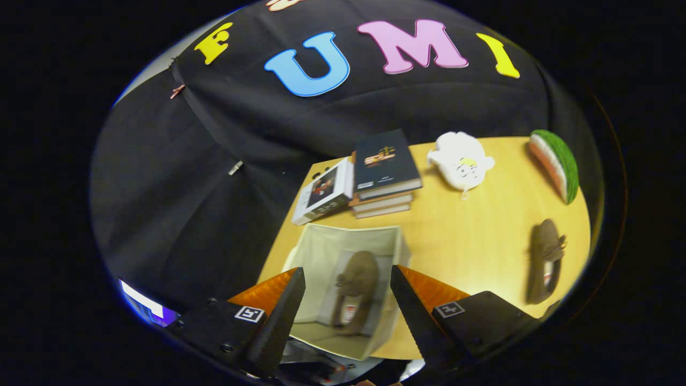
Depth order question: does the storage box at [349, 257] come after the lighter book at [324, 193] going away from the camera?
No.
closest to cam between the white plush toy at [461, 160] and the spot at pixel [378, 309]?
spot at pixel [378, 309]
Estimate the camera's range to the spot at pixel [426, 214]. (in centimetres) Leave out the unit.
44
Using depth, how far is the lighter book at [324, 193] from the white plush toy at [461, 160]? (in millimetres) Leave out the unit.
406
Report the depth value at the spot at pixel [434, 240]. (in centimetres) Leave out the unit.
38
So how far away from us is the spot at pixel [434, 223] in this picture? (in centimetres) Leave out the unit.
41
